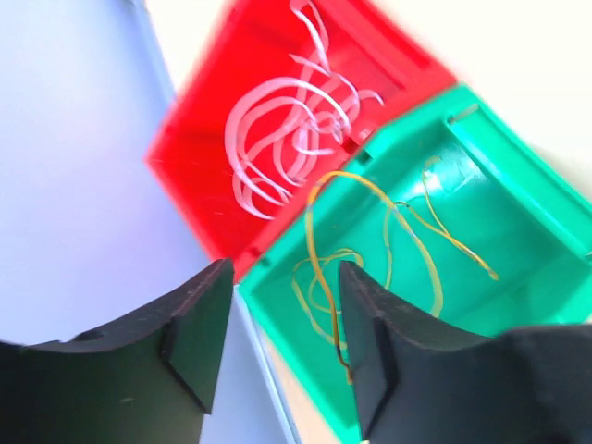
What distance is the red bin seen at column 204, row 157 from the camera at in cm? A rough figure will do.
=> 28 centimeters
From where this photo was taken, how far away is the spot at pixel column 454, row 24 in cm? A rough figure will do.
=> 22 centimeters
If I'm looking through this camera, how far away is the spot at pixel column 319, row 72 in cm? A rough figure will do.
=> 26 centimeters
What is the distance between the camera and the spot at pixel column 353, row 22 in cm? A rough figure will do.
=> 20 centimeters
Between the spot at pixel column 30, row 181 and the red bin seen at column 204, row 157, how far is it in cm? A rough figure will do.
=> 13 centimeters
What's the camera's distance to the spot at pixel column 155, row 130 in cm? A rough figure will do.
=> 38 centimeters
